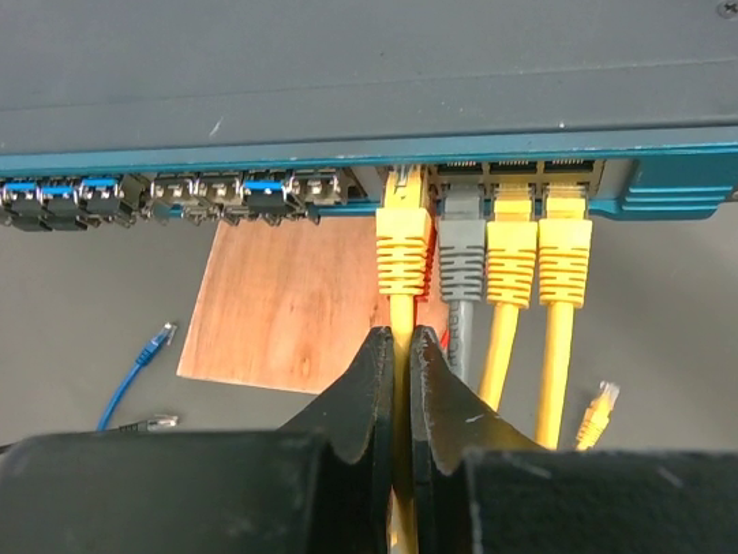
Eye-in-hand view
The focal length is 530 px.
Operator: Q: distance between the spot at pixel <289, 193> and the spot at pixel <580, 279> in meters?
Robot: 0.079
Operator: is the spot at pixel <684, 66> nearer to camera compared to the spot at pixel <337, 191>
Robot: yes
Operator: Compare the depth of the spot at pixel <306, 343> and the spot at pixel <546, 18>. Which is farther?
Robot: spot at pixel <306, 343>
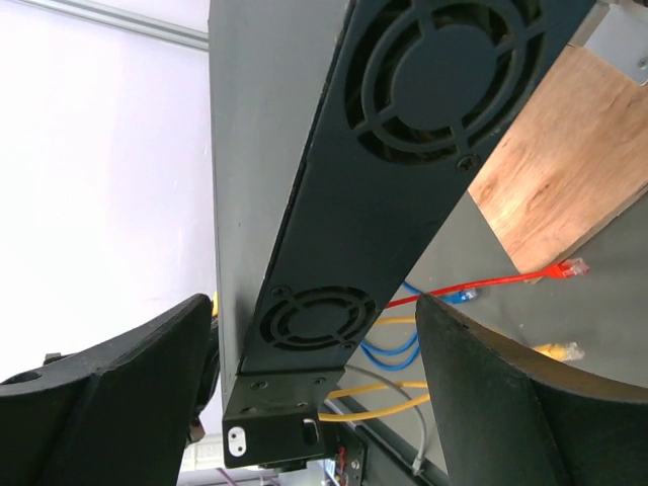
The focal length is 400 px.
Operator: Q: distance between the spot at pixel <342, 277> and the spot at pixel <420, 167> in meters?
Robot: 0.039
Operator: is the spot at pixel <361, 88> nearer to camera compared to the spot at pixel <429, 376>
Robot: yes
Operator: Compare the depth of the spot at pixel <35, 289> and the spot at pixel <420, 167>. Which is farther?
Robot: spot at pixel <35, 289>
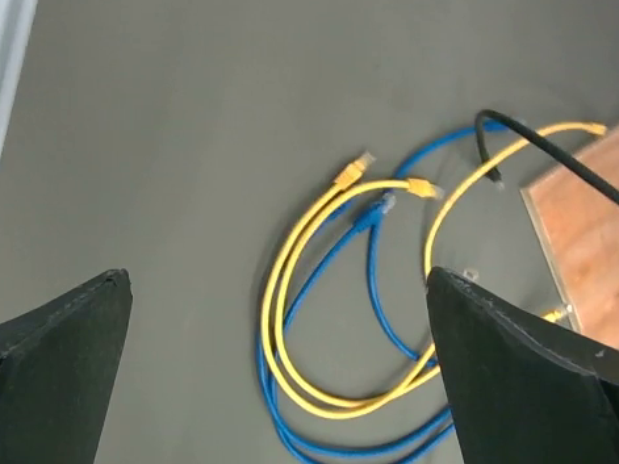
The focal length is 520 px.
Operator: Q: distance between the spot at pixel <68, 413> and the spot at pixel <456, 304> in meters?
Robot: 0.091
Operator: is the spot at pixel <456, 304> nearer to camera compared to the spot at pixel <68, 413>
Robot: no
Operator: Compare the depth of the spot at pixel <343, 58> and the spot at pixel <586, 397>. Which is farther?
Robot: spot at pixel <343, 58>
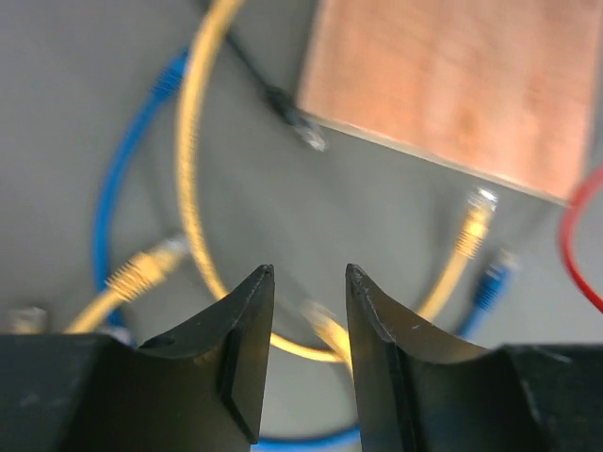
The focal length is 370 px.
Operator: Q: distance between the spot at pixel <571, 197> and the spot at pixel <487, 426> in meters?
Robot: 0.306
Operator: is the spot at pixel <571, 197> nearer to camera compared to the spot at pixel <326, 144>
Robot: no
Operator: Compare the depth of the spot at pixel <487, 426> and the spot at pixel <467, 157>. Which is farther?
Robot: spot at pixel <467, 157>
